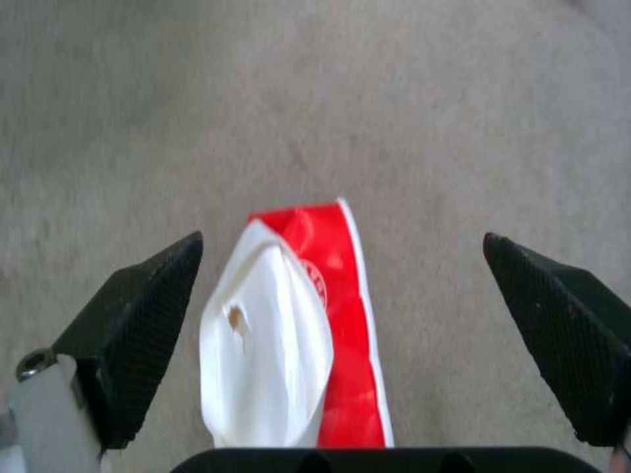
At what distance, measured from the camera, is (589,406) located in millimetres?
76

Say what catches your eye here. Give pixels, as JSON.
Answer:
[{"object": "crushed red-and-white paper cup", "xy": [295, 334]}]

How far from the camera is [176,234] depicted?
21.9 centimetres
